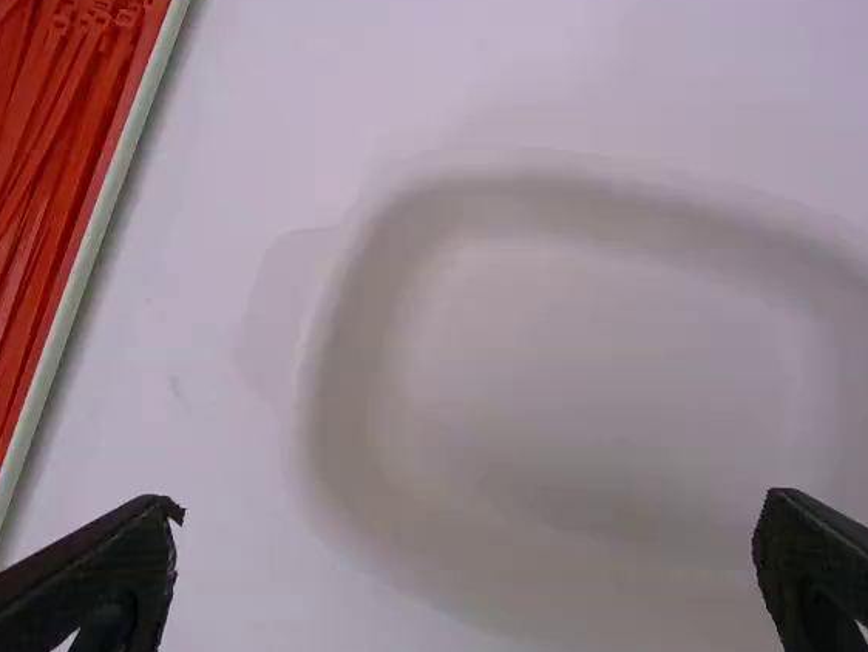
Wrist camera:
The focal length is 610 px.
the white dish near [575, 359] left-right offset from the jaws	3.9 cm right
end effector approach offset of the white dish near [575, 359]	12.3 cm
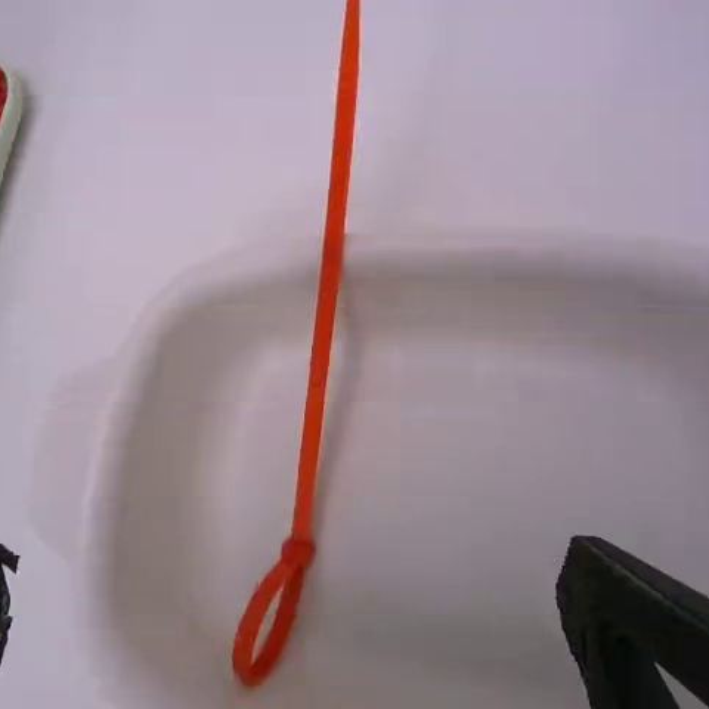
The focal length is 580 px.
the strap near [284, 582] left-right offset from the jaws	0.1 cm left
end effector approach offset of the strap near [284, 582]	6.7 cm
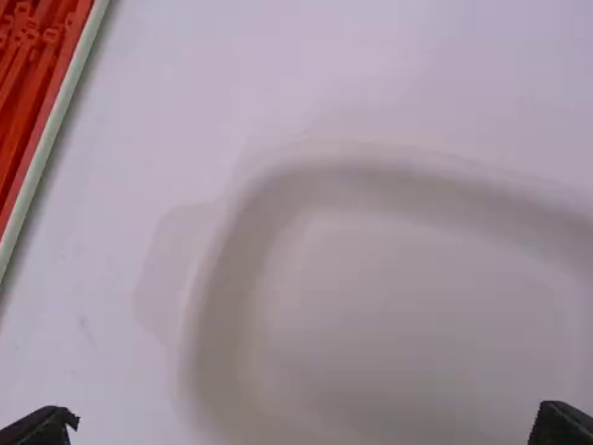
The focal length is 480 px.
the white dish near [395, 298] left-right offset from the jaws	4.3 cm right
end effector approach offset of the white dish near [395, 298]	12.3 cm
